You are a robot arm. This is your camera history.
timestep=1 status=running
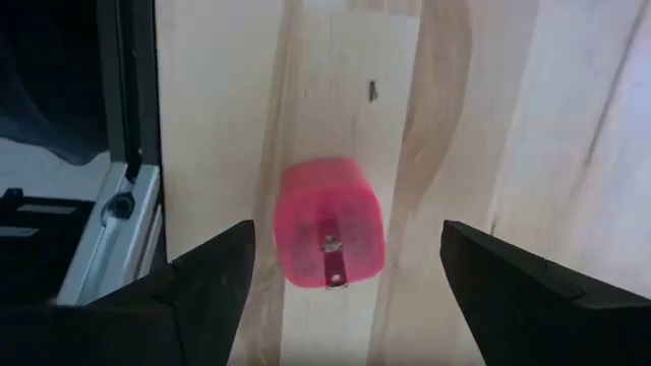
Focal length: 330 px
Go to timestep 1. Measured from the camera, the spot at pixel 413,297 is 0.151 meters away.
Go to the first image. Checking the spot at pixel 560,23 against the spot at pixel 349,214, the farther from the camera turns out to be the spot at pixel 560,23.
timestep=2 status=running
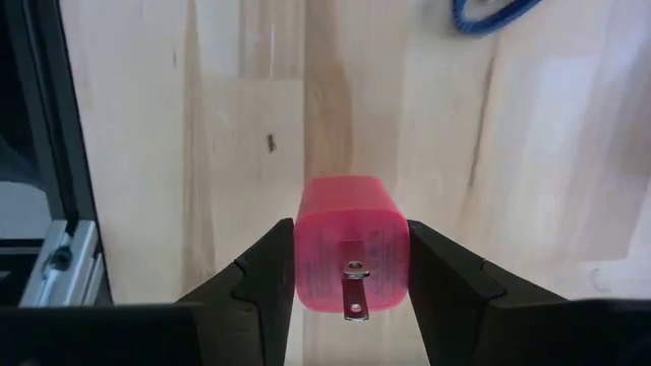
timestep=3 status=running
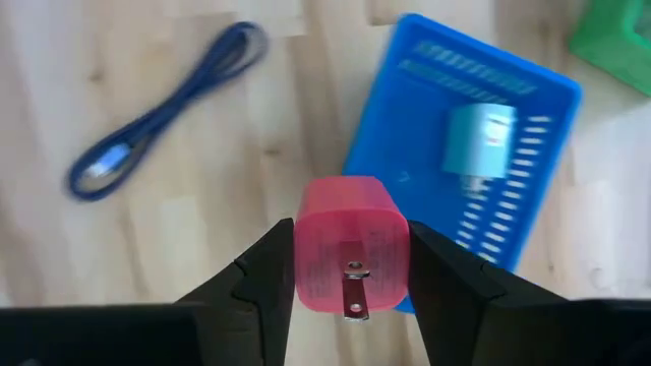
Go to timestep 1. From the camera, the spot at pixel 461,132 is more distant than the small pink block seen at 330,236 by 0.031 meters.
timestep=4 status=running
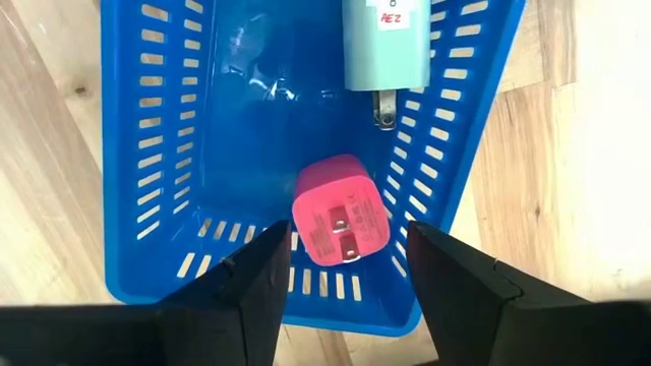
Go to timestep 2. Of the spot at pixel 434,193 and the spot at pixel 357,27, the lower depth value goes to the spot at pixel 357,27.
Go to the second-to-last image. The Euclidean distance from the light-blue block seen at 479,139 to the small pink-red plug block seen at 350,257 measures 0.140 meters.
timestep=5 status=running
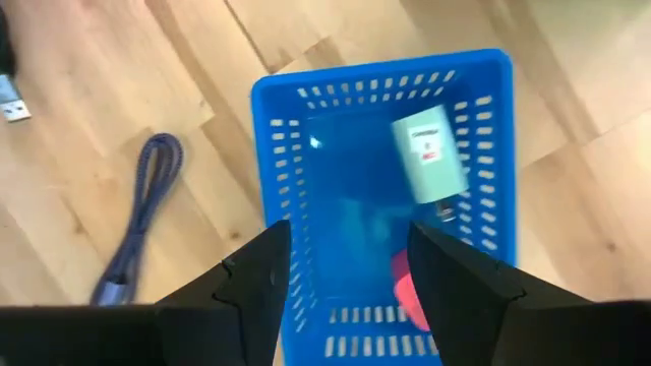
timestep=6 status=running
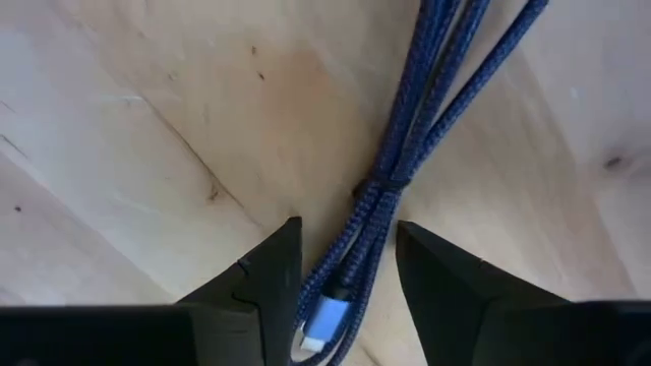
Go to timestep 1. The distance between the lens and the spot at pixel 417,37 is 0.121 meters.
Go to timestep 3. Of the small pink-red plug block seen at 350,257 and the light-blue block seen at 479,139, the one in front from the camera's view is the small pink-red plug block.
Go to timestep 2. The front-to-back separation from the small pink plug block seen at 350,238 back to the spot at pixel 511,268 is 0.080 meters.
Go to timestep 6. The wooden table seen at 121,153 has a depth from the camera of 0.094 meters.
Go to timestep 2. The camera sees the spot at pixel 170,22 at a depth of 0.132 meters.
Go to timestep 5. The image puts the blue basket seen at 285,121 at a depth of 0.176 meters.
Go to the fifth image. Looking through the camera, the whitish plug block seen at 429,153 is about 0.157 meters away.
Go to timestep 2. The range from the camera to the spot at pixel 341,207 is 0.094 meters.
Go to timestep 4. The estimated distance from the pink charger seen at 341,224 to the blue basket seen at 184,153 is 0.072 meters.
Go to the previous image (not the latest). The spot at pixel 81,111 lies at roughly 0.226 meters from the camera.
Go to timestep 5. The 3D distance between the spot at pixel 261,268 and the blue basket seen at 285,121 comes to 0.115 meters.
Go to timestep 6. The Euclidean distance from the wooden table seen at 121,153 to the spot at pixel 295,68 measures 0.055 meters.
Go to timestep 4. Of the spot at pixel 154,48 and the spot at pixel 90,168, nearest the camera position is the spot at pixel 154,48.
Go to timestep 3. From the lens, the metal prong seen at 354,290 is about 0.088 meters away.
